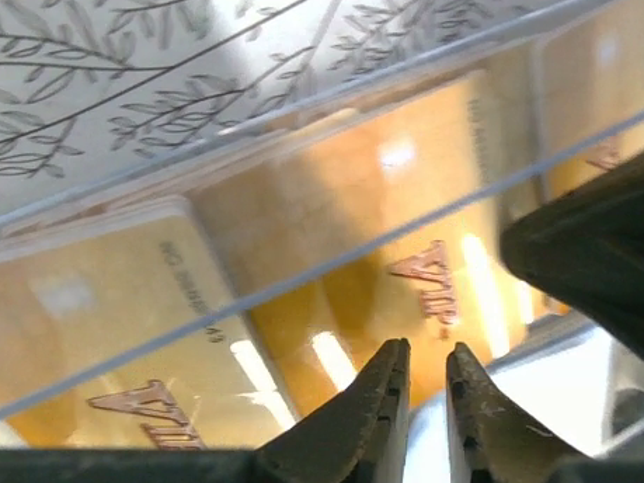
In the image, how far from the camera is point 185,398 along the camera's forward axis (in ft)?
0.45

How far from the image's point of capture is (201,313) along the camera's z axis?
0.13 metres

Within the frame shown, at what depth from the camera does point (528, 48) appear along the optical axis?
0.14 m

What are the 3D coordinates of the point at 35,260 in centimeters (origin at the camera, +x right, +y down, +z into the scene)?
(-5.1, 0.4, 12.1)

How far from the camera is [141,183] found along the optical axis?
13.4 cm

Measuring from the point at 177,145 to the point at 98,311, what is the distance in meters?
0.04

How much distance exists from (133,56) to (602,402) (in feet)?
0.67

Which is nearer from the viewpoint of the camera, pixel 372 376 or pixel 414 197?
pixel 372 376

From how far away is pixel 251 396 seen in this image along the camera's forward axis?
5.57 inches

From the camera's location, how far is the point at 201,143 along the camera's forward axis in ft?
0.45

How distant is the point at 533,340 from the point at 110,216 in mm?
129

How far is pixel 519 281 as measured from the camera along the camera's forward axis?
0.16m

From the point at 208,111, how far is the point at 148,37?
1.8 cm

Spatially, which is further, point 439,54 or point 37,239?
point 439,54

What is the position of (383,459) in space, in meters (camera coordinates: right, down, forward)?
(0.009, 0.031, 0.084)

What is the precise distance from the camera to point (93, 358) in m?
0.13

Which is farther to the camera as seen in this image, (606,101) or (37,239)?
(606,101)

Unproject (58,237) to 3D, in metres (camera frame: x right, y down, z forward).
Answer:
(-0.048, 0.000, 0.122)

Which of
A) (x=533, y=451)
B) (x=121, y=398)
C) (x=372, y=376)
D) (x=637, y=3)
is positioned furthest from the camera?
(x=637, y=3)

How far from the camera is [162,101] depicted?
13.2 cm

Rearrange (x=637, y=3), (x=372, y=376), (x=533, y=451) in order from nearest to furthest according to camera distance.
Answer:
1. (x=533, y=451)
2. (x=372, y=376)
3. (x=637, y=3)

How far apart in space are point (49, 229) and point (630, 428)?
0.791 feet

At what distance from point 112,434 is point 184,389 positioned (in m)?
0.02
